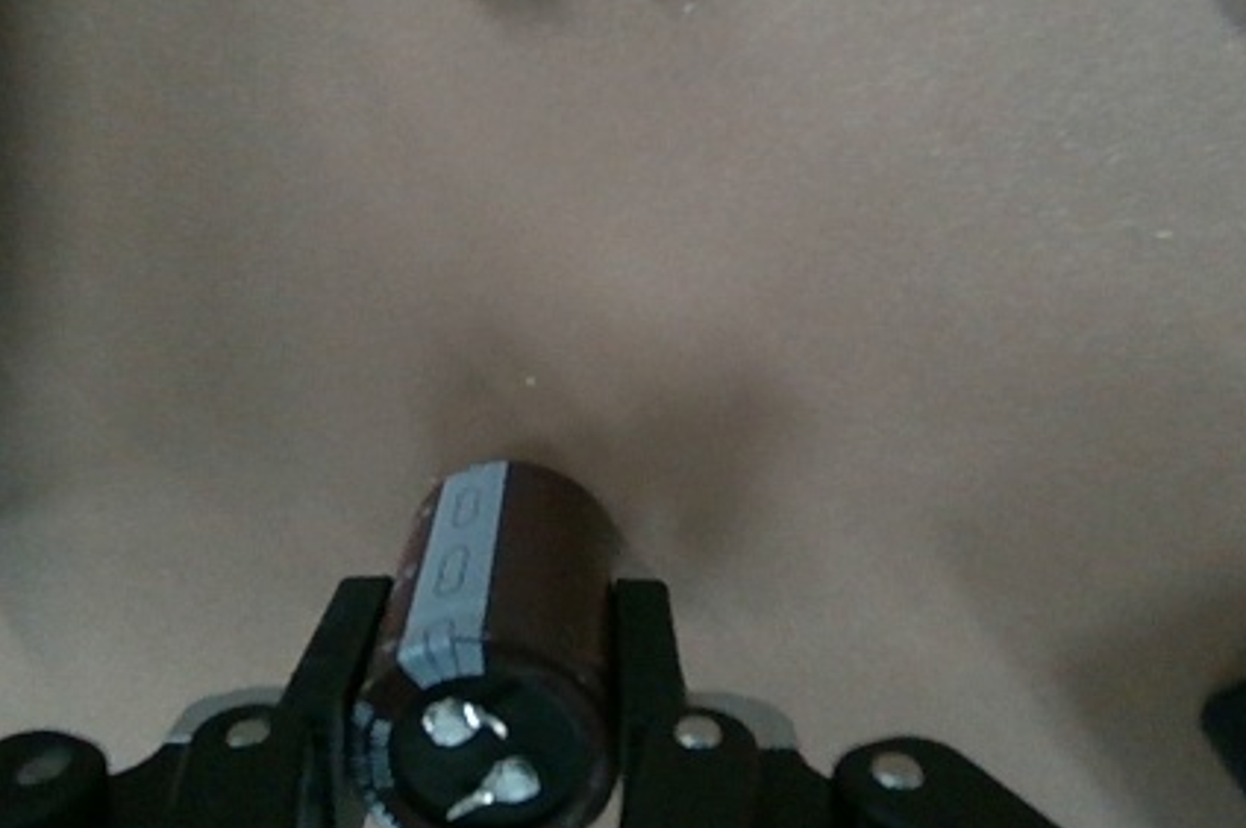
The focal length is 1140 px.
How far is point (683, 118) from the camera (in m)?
0.15
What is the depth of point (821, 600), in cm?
16.3
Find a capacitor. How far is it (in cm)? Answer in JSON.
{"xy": [486, 703], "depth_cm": 12.3}
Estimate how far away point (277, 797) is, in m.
0.11
